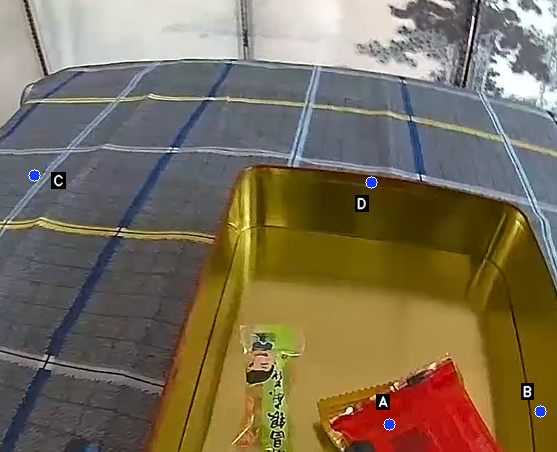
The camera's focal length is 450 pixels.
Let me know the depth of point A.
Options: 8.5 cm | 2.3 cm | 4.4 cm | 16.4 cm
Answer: 16.4 cm
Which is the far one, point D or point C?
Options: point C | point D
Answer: point C
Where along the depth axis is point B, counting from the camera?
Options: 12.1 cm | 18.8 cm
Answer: 18.8 cm
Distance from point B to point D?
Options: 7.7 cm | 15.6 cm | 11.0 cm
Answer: 15.6 cm
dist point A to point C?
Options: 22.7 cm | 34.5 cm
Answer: 34.5 cm
